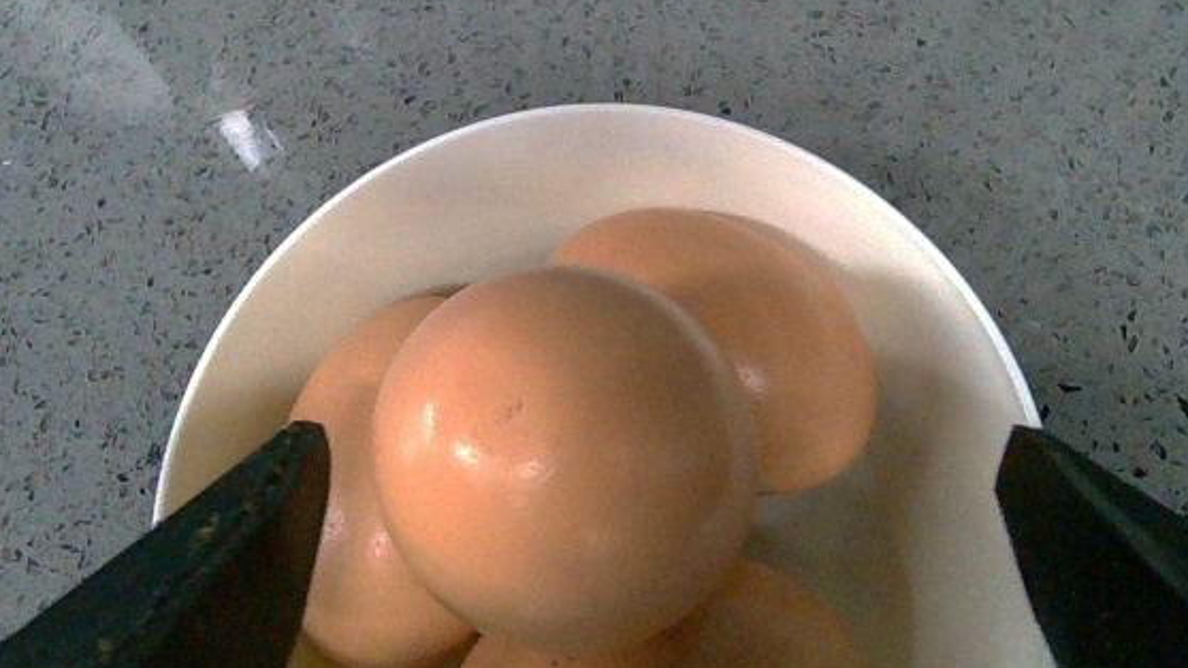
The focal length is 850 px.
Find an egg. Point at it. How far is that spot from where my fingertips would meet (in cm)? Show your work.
Where the fingertips would meet: pixel (648, 450), depth ~ 10.0 cm
Egg: pixel (564, 442), depth ~ 7.9 cm
Ahead = object depth - fingertip depth = 7.9 - 10.0 = -2.1 cm
Right of the fingertips ~ -0.9 cm
Down from the fingertips ~ -0.5 cm
Straight-line distance = sqrt(ahead**2 + right**2 + down**2) = sqrt((-2.1)**2 + (-0.9)**2 + (-0.5)**2) = 2.3 cm
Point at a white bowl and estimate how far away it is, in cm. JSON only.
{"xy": [564, 173], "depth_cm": 13.9}
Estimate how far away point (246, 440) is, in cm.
12.5
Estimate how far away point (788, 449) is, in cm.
12.3
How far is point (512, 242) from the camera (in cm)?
14.5
